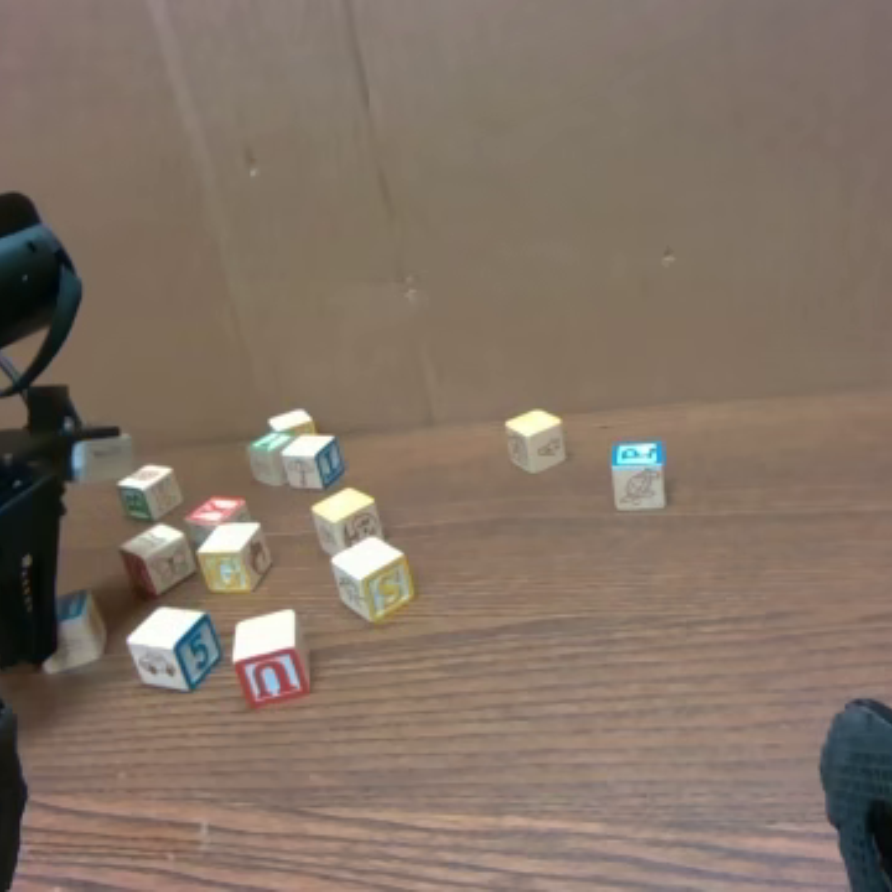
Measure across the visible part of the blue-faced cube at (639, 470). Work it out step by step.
True size ≈ 4.0 cm
Opposite edges: (639, 442), (639, 509)
Size in the image = 509 - 442 = 67 px
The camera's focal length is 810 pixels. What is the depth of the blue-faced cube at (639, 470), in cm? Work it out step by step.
Depth = focal length * true size / size in the image = 810 * 4.0 / 67 = 48.4 cm
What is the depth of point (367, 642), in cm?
41.6
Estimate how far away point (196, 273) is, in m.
0.648
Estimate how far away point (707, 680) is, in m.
0.350
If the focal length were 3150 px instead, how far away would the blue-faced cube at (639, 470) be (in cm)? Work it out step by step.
Depth = focal length * true size / size in the image = 3150 * 4.0 / 67 = 188.1 cm
